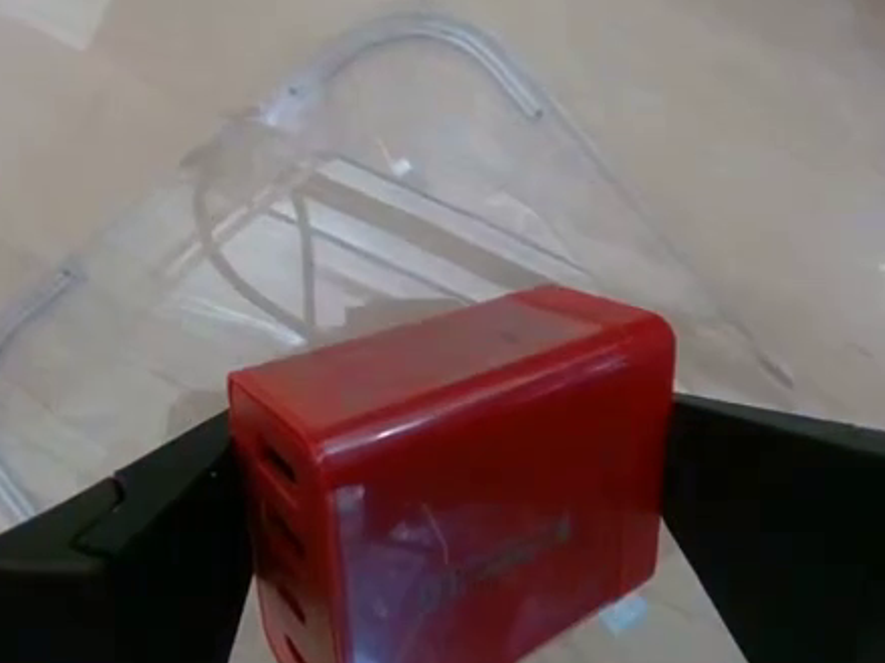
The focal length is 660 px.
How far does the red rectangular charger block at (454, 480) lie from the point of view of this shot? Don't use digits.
Three inches.

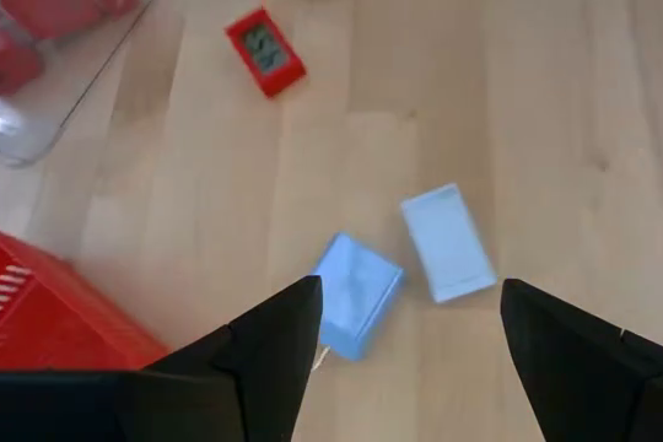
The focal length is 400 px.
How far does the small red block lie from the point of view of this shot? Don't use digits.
Eleven inches.

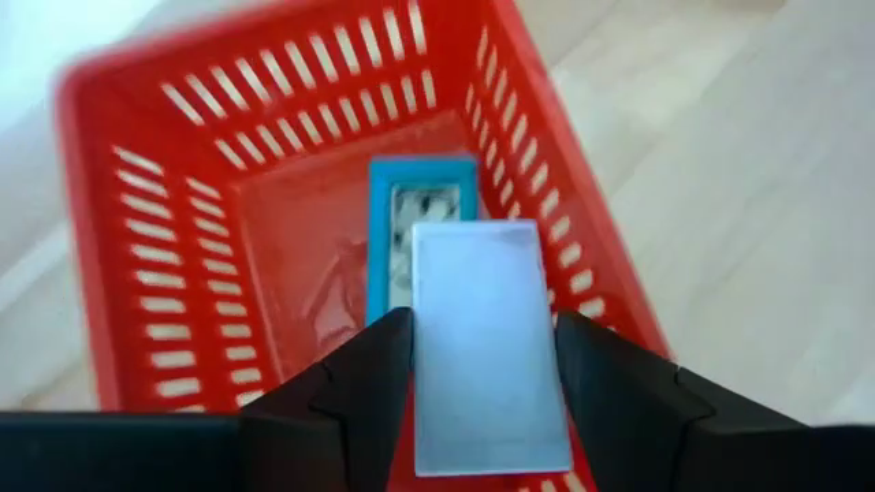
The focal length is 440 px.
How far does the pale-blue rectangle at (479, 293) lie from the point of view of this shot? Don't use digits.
Four inches.

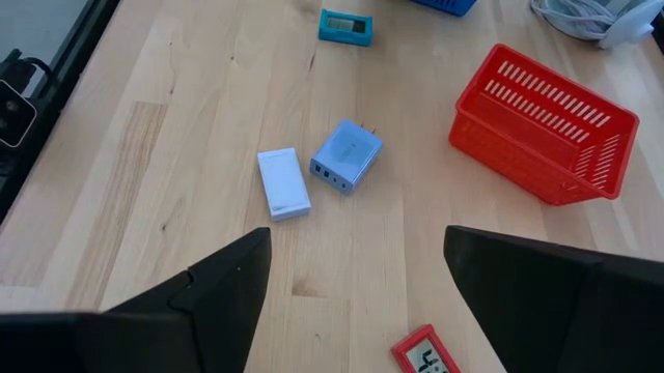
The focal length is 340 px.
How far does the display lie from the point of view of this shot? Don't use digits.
Ten inches.

